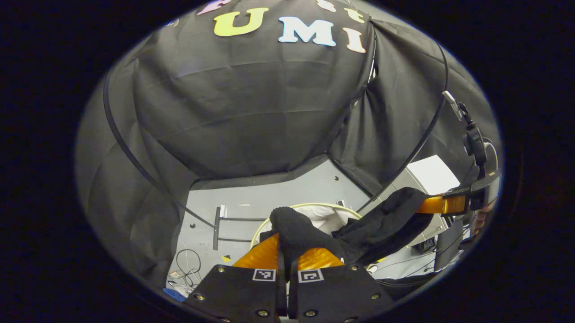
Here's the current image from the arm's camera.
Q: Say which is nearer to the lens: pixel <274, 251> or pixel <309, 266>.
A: pixel <309, 266>
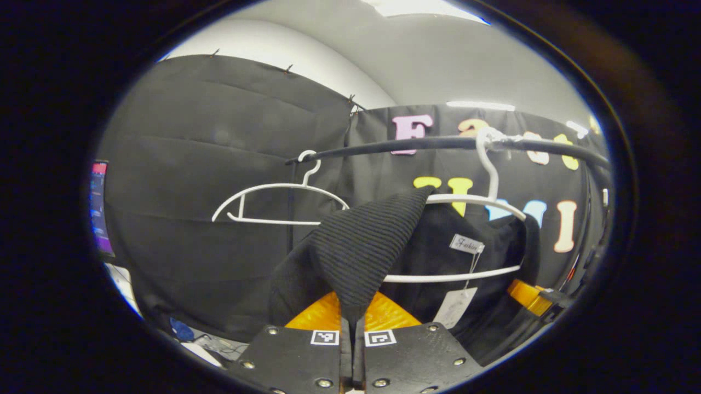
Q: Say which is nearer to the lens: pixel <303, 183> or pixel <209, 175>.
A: pixel <303, 183>
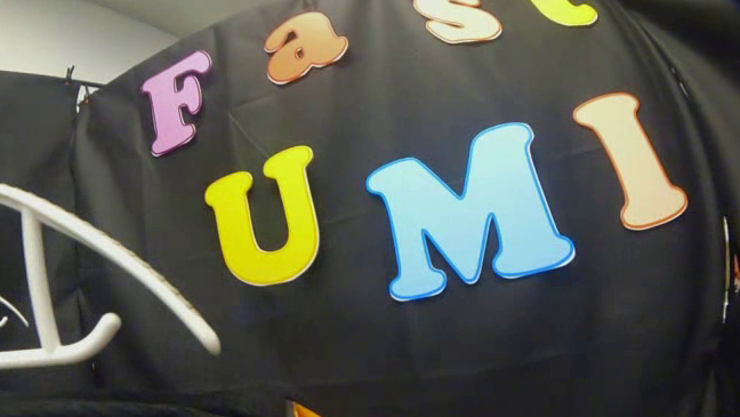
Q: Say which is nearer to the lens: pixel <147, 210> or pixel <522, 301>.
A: pixel <522, 301>
